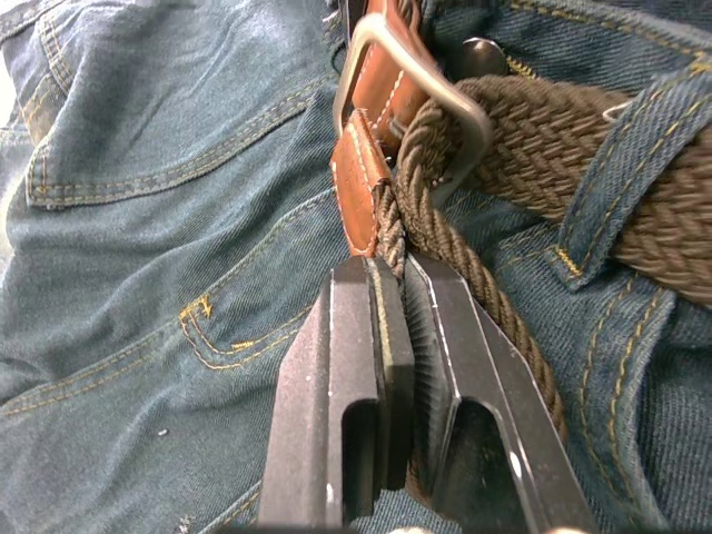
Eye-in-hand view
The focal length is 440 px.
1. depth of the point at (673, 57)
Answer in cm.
8.2 centimeters
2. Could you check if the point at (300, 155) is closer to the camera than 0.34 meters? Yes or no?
yes
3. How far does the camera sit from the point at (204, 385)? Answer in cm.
14.7 centimeters
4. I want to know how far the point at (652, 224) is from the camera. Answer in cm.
7.8 centimeters
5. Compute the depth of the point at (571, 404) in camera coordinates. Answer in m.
0.086 meters
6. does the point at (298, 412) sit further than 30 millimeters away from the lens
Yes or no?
yes
